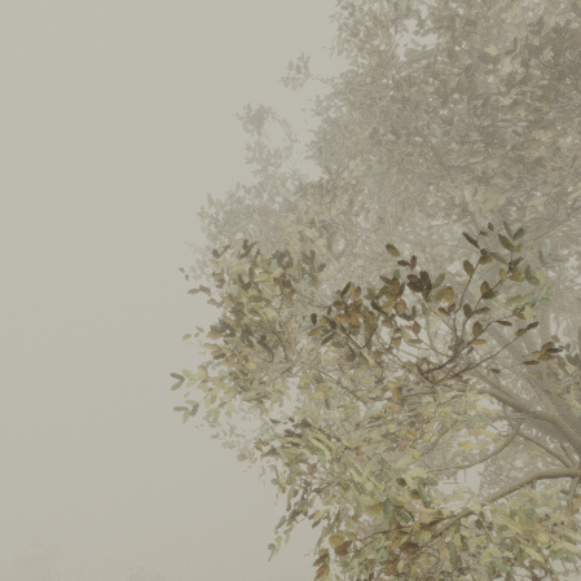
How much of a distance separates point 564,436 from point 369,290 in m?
4.81

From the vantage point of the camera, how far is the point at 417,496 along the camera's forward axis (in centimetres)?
395

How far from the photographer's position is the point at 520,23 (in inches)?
288

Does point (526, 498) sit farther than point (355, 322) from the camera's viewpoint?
Yes

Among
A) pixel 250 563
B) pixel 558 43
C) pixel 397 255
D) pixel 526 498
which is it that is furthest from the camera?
pixel 250 563

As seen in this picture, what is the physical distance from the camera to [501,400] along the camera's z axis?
223 inches

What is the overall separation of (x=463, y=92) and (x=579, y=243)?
438cm

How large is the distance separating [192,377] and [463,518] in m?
3.07

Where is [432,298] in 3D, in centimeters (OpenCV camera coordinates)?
(110, 7, 345)

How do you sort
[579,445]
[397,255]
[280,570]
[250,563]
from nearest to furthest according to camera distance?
1. [397,255]
2. [579,445]
3. [280,570]
4. [250,563]

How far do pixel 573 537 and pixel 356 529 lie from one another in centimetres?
211

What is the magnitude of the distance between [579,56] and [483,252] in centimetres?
392

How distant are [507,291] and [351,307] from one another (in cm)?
540

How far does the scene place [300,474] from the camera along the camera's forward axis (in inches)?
164

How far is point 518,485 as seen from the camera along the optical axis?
474 cm

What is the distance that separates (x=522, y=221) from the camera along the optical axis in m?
6.91

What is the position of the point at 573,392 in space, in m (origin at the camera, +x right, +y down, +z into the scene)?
(3.33, 1.24, 5.36)

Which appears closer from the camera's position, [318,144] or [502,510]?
[502,510]

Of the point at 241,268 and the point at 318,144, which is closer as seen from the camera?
the point at 241,268

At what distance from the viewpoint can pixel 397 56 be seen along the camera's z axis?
6947 mm

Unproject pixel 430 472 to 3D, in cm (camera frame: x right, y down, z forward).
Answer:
(181, 243, 568)

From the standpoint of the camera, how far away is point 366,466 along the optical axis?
12.1ft

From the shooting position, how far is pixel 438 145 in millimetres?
7110
